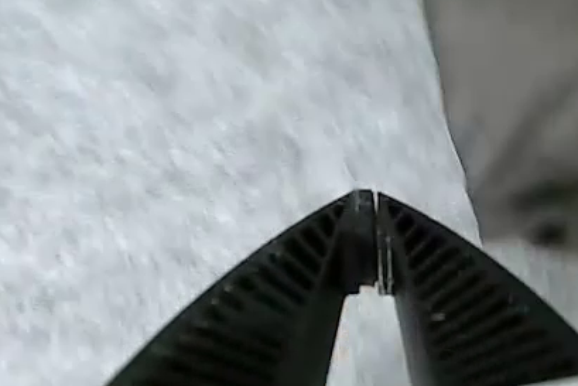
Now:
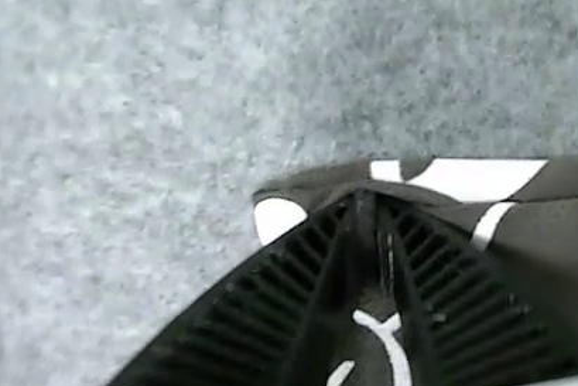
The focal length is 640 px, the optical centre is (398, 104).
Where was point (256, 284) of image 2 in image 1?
on the gripper
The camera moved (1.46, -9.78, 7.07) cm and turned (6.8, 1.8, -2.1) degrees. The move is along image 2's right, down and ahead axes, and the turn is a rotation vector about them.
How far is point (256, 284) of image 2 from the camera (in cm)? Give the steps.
In image 1: it moves with the camera, so can't triangulate
Depth ≈ 9.9 cm
